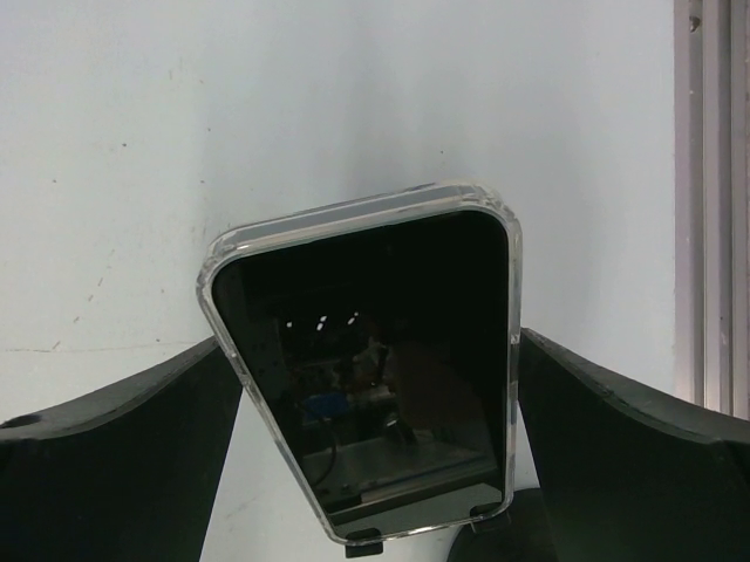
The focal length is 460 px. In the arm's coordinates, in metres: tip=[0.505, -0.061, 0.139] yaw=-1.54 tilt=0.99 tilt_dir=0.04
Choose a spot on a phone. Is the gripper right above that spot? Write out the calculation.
Phone: pixel (363, 316)
Where the gripper would land: (376, 335)
Gap right in the picture ≈ -0.002 m
Gap up in the picture ≈ 0.006 m
Picture right, in the arm's axes = (cos(yaw), sin(yaw)) = (cos(-1.54), sin(-1.54)) = (0.031, -1.000)
Picture up, in the arm's axes = (-sin(yaw), cos(yaw)) = (1.000, 0.031)
Move = gap right × picture right + gap up × picture up = -0.002 × (0.031, -1.000) + 0.006 × (1.000, 0.031) = (0.006, 0.002) m
Target = tip + move = (0.505, -0.061) + (0.006, 0.002) = (0.511, -0.059) m
Length of the move = √(0.006² + 0.002²) = 0.006 m
Lined up (within 0.02 m)? 0.006 < 0.02, so yes
